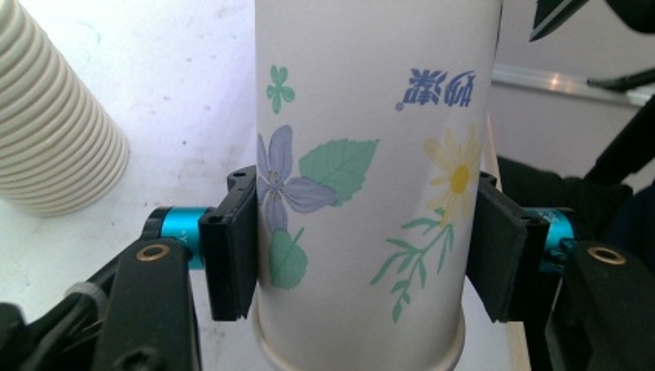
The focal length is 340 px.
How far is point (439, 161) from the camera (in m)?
0.068
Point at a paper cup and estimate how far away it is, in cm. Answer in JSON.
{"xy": [374, 65], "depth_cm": 6.1}
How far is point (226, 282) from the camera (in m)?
0.078
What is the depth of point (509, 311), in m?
0.079
